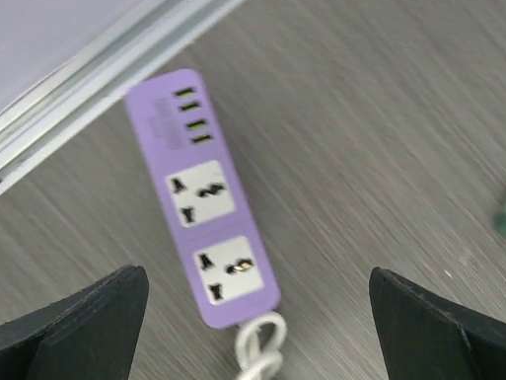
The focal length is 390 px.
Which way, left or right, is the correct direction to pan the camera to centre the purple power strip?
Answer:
Left.
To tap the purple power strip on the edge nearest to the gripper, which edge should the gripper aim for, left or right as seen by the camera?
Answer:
Right.
